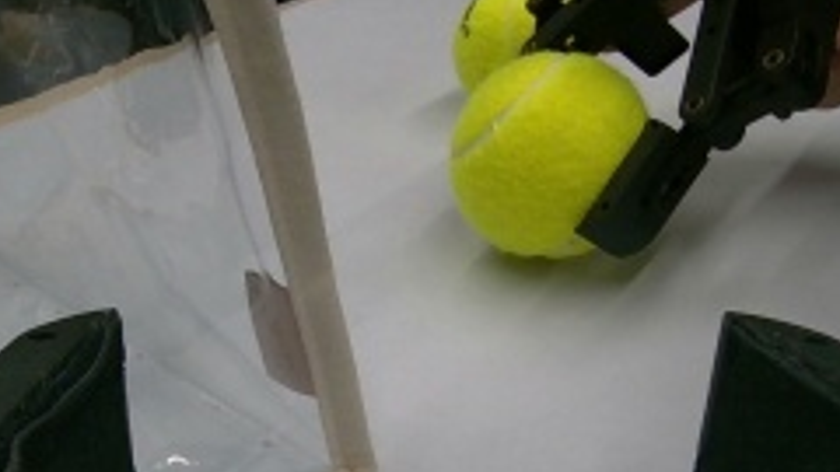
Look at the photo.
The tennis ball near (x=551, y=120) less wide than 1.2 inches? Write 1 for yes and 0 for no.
0

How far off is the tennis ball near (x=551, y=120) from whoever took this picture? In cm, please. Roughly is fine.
23 centimeters

